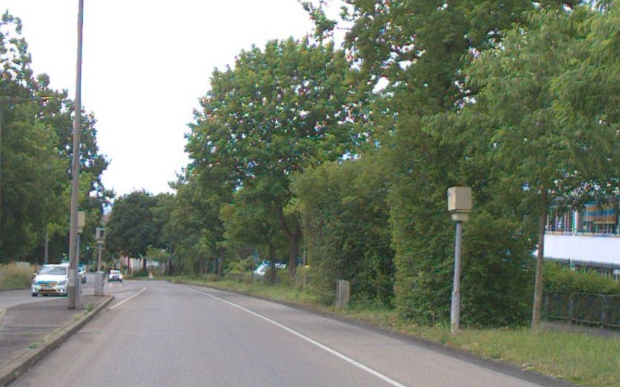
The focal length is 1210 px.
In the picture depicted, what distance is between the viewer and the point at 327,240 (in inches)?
1597

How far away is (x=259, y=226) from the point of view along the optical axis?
7741 cm

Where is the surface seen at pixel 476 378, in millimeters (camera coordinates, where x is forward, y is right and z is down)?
(17134, 2333, 2487)

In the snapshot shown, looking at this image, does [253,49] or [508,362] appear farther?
[253,49]

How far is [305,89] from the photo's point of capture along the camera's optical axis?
74521 millimetres

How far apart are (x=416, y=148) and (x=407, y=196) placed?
1141 mm

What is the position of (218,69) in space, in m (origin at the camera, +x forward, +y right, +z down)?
(70.52, -5.30, -6.90)

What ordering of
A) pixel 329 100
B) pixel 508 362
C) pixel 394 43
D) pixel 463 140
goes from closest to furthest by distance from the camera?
pixel 508 362
pixel 463 140
pixel 394 43
pixel 329 100

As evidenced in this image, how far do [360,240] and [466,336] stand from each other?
1755 cm

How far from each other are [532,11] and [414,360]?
10160 mm

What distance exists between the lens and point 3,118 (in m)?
76.3

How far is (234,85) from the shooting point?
69079 millimetres

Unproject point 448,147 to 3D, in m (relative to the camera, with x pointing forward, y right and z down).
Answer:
(28.97, 3.26, -1.03)

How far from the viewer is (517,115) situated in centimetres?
2568

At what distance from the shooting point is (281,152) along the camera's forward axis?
209 feet

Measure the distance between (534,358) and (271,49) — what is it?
5469 cm

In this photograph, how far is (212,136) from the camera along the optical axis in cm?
6753

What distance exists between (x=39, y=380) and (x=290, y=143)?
52.7 metres

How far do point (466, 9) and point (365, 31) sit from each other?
195 inches

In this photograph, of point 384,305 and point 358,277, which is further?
point 358,277

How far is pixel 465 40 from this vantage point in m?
29.5

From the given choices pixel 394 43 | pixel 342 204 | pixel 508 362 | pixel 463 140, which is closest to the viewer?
pixel 508 362

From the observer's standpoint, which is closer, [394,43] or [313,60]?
[394,43]
